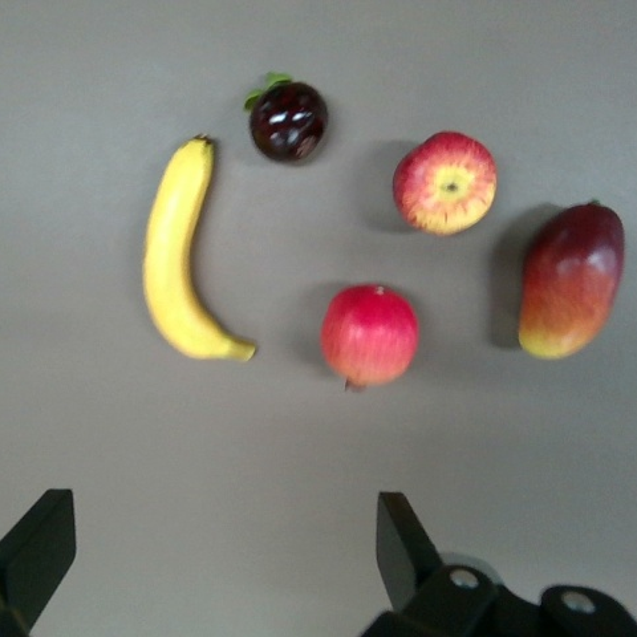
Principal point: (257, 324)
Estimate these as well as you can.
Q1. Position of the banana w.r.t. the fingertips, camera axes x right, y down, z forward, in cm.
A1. (-5.5, -6.8, 27.3)

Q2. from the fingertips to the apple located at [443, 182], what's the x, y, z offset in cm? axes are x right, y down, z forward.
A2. (14.2, -16.3, 19.9)

